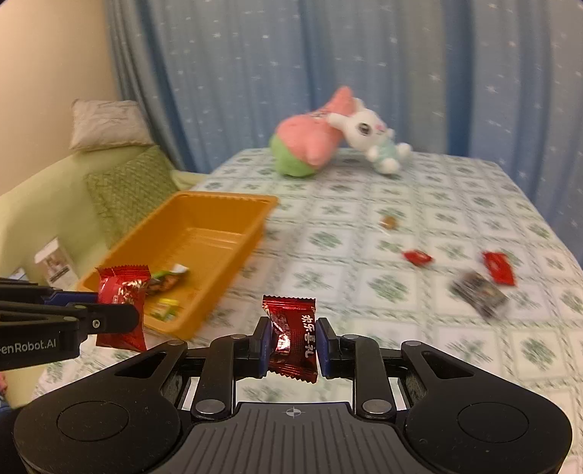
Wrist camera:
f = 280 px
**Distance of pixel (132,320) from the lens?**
164 millimetres

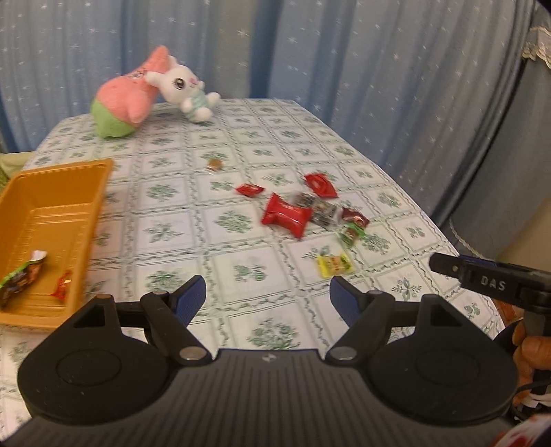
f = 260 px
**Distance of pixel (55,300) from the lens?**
217 millimetres

